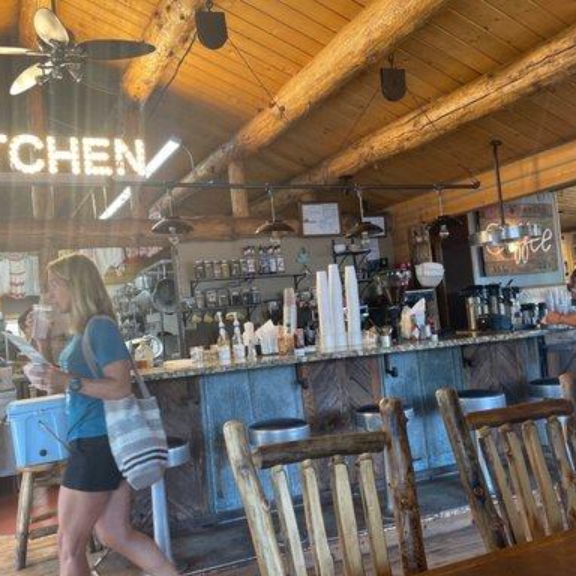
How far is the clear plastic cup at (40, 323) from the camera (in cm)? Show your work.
Opposite edges: (41, 303), (41, 339)
Real size ≈ 19.7 cm
Apparent size = 339 - 303 = 36 px
Focal length ≈ 550 px
Distance from the camera = focal length · real size / apparent size = 550 · 19.7 / 36 = 301.0 cm
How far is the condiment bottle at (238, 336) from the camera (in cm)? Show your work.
Opposite edges: (235, 315), (240, 362)
Real size ≈ 36.8 cm
Apparent size = √((240 - 235)² + (362 - 315)²) = 47 px
Distance from the camera = focal length · real size / apparent size = 550 · 36.8 / 47 = 430.6 cm
